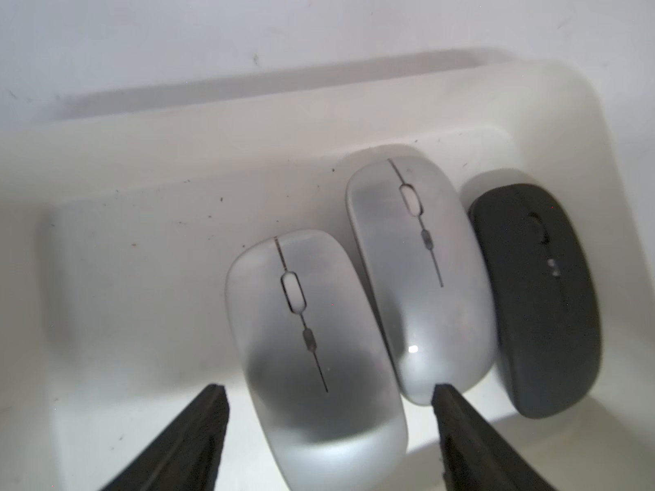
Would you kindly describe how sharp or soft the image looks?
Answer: Slightly soft and hazy.
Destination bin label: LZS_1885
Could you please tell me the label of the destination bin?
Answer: LZS_1885
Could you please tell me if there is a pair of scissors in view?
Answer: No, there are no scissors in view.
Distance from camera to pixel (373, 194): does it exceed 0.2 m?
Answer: nope
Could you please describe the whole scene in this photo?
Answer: Three computer mice, two silver and one black, are lying next to each other in a white container. The container rests on a pale surface, and two dark gripper fingers reach in from the bottom edge of the photo.
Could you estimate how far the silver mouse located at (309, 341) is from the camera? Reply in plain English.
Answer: 0.107 m or so.
